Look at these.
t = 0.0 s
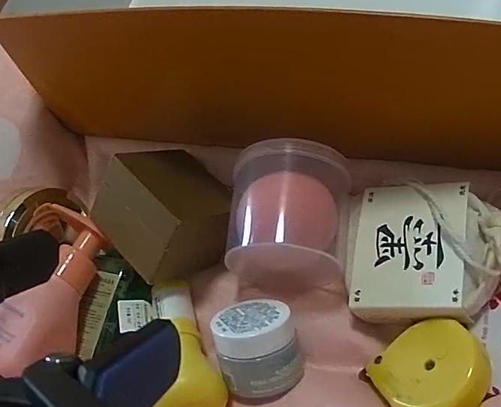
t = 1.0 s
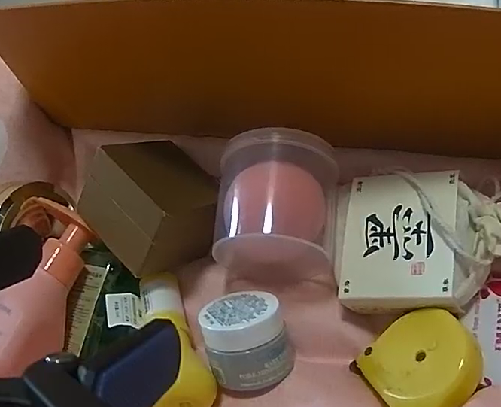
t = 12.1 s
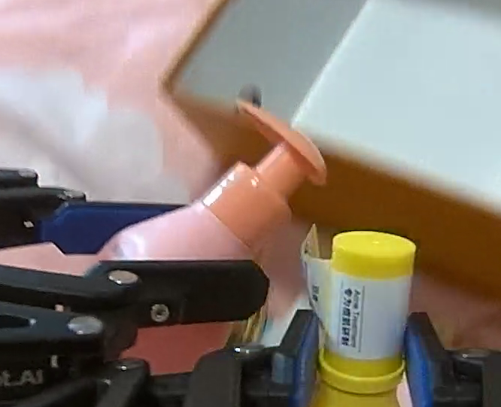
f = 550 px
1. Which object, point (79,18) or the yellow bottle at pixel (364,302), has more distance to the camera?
Point (79,18) is further.
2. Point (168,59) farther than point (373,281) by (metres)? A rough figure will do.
Estimated 0.22 metres.
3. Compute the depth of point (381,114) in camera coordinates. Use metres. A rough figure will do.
Close to 0.35 metres.
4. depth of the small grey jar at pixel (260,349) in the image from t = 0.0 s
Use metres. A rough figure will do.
The depth is 0.25 metres.
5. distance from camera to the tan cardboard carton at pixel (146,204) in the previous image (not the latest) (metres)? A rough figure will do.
Estimated at 0.27 metres.
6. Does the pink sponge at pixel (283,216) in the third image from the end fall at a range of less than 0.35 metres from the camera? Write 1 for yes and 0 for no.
1
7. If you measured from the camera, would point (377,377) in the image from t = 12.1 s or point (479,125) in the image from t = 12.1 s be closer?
Closer: point (377,377) in the image from t = 12.1 s
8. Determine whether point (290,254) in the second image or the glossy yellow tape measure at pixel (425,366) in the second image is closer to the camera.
I'd say the glossy yellow tape measure at pixel (425,366) in the second image.
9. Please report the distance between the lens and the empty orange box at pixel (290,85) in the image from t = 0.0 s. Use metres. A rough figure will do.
Around 0.27 metres.
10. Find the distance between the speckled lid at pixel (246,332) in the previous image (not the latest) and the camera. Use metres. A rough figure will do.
0.25 metres, roughly.
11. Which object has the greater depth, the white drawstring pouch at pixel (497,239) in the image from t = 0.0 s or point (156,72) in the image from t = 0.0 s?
My answer is point (156,72) in the image from t = 0.0 s.
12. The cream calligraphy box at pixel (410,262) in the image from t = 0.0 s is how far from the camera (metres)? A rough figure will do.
It's about 0.26 metres away.
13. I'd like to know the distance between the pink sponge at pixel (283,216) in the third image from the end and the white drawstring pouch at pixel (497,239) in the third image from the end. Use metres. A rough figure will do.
About 0.10 metres apart.
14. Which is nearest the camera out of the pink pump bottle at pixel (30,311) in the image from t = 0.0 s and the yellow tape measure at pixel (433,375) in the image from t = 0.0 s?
The yellow tape measure is nearer.
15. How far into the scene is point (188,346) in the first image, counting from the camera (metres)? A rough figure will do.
Somewhere near 0.28 metres.
